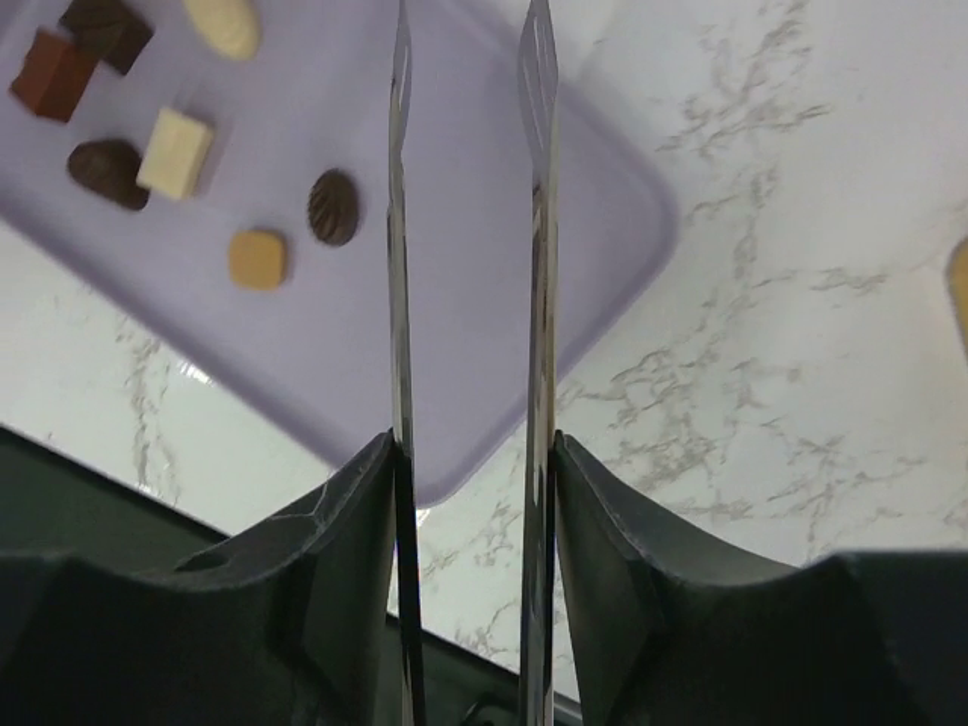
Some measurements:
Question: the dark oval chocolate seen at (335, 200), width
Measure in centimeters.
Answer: 2.3 centimeters

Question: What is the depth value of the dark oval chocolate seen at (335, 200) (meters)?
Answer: 0.278 meters

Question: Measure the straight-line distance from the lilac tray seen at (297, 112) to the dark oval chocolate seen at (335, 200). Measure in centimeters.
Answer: 4.5 centimeters

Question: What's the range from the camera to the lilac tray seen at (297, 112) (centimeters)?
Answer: 27.7 centimeters

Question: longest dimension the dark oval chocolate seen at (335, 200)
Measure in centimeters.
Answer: 3.5 centimeters

